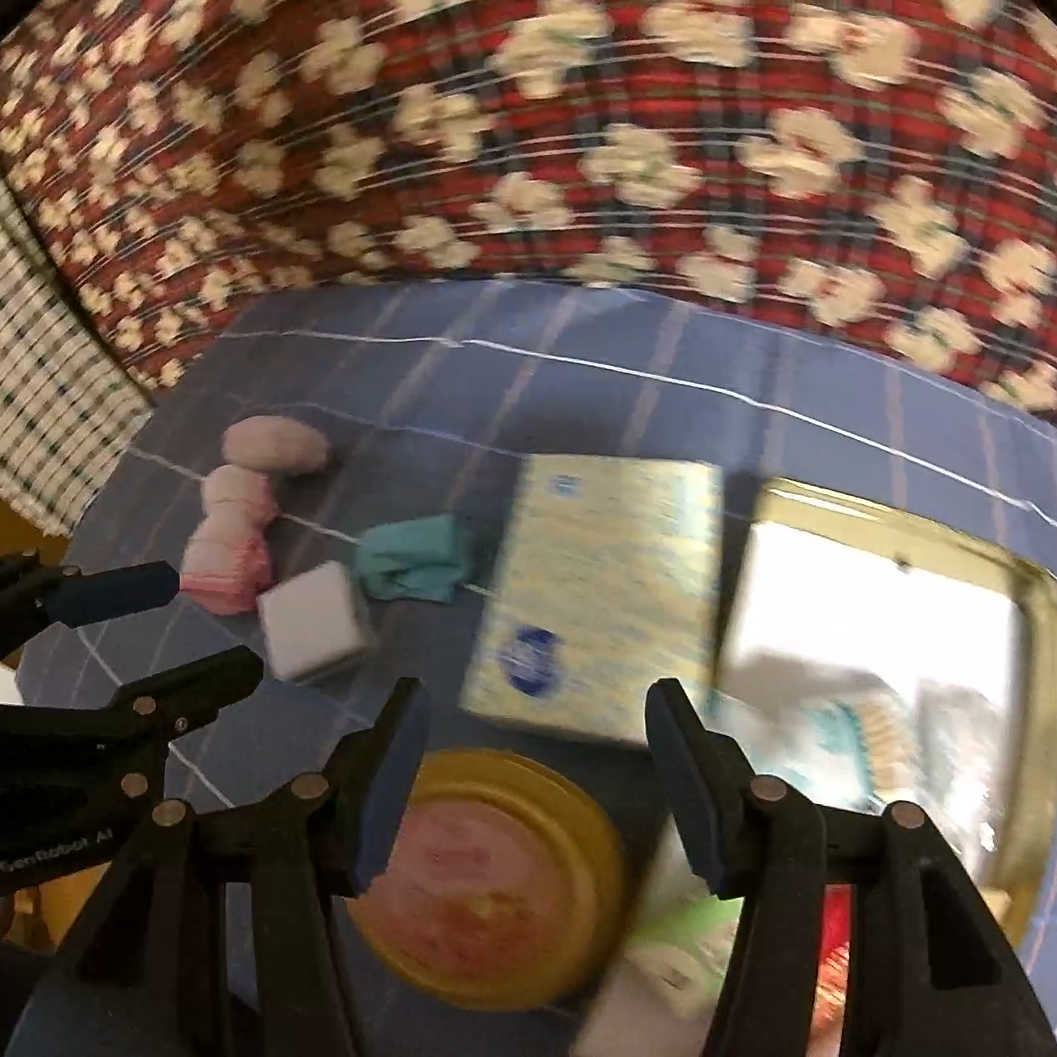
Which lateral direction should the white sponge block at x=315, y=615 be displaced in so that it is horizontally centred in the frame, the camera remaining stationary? right
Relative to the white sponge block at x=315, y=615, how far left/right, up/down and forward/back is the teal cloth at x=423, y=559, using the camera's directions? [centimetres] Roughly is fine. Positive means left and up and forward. -6, 3, 2
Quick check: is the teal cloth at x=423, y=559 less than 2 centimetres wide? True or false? False
